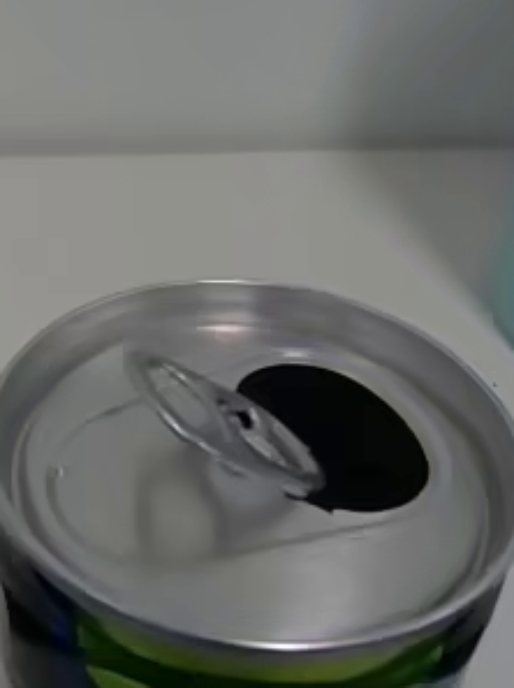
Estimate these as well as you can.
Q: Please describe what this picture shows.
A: The picture shows a close-up of the top of an opened metal can with a raised pull tab, standing in front of a plain pale background.
Q: Which would the camera see as farther away: the spot at (494, 195) or the spot at (68, 638)?
A: the spot at (494, 195)
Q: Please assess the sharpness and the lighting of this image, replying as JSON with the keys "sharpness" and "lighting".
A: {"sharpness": "somewhat soft", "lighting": "dim"}
Q: How far into the scene is the can at (248, 665), counting from the camera?
A: approx. 6.9 cm
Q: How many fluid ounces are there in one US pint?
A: 16 US fluid ounces
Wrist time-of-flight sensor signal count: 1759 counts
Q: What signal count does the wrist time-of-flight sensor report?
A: 1759 counts
Q: Given the spot at (63, 330) and the spot at (235, 63), return the one closer to the camera.
A: the spot at (63, 330)
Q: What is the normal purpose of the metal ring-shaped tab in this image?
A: It is normally used to open the container by levering its lid open.
